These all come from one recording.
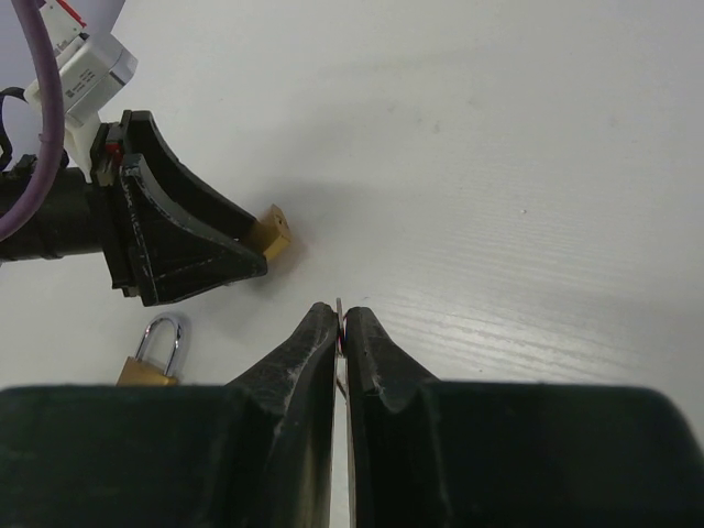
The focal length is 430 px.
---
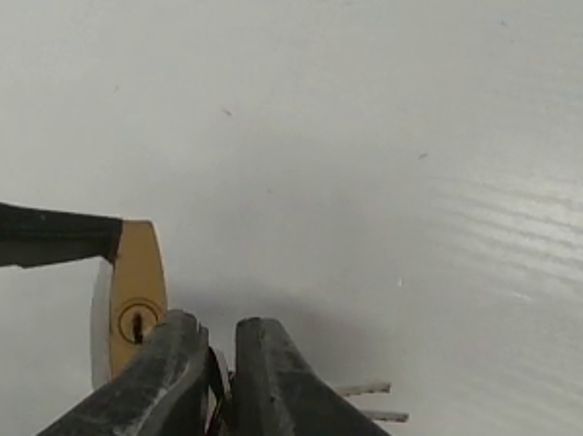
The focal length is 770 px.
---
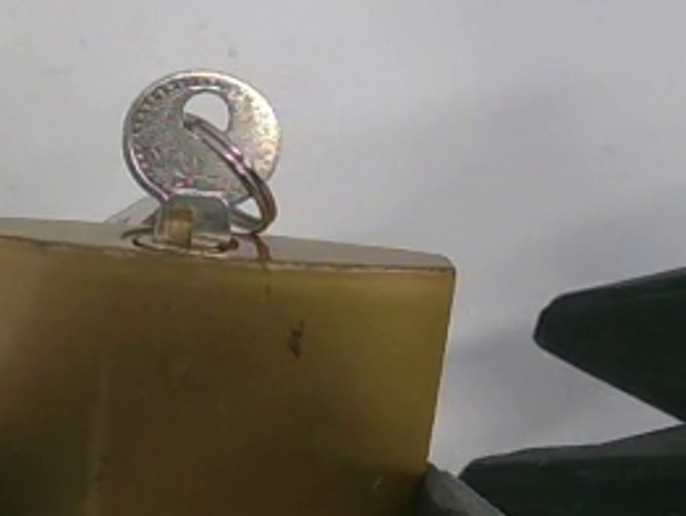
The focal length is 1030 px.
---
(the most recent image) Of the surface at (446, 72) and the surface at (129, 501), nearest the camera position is the surface at (129, 501).
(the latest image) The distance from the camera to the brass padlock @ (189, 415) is one hundred twenty-nine millimetres.
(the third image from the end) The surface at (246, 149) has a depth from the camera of four hundred nineteen millimetres.
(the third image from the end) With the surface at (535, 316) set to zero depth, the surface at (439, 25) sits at one hundred five millimetres.
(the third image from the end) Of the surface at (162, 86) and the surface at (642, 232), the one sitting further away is the surface at (162, 86).
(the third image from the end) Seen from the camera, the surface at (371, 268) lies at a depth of three hundred five millimetres.
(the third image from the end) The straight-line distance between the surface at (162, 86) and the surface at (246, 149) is two hundred twenty-three millimetres.
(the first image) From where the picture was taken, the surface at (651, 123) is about two hundred forty-three millimetres away.
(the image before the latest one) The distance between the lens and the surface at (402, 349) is two hundred seventy-two millimetres.
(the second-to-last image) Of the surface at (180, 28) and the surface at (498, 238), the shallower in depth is the surface at (498, 238).
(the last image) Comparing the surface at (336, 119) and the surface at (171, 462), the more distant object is the surface at (336, 119).
